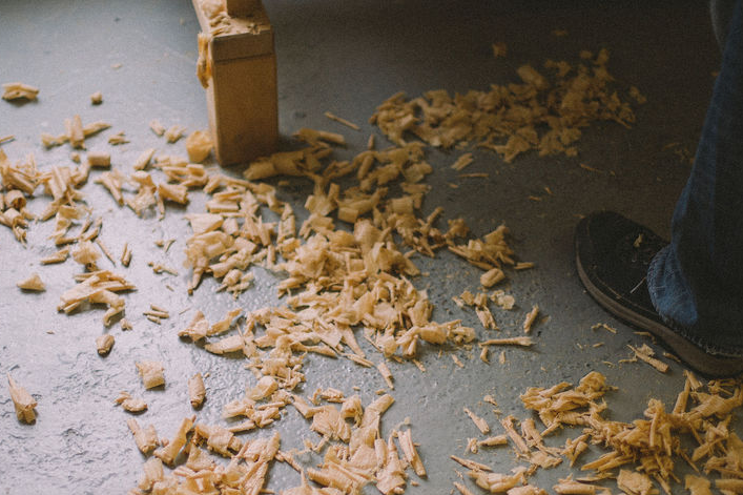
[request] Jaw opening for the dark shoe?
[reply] about 0.12m
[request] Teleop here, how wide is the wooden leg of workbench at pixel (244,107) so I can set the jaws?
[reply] about 0.10m
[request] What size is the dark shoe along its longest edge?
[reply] about 0.28m
